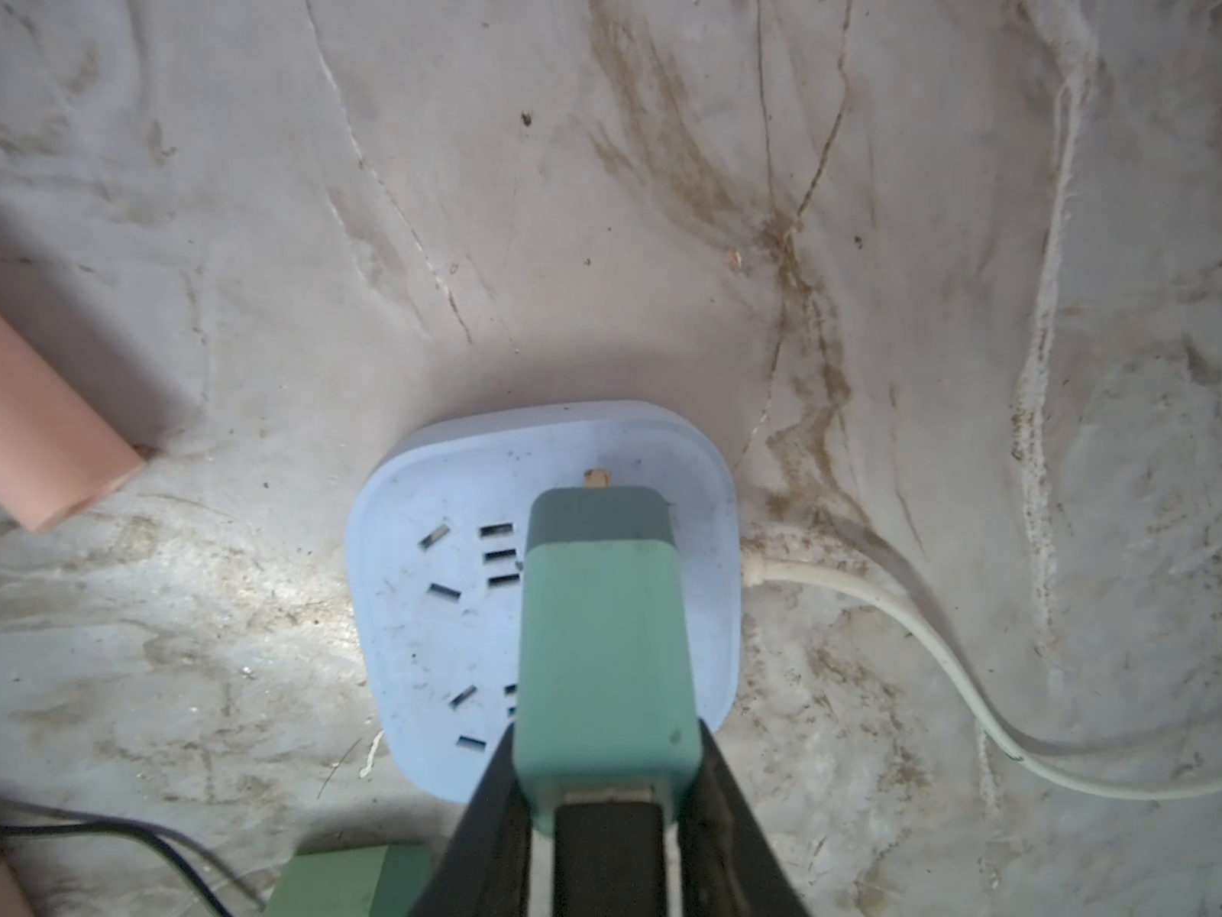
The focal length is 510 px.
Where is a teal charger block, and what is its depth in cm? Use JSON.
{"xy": [606, 737], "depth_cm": 6.8}
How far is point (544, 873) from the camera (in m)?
0.063
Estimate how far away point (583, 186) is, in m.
0.134
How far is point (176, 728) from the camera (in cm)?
15.3
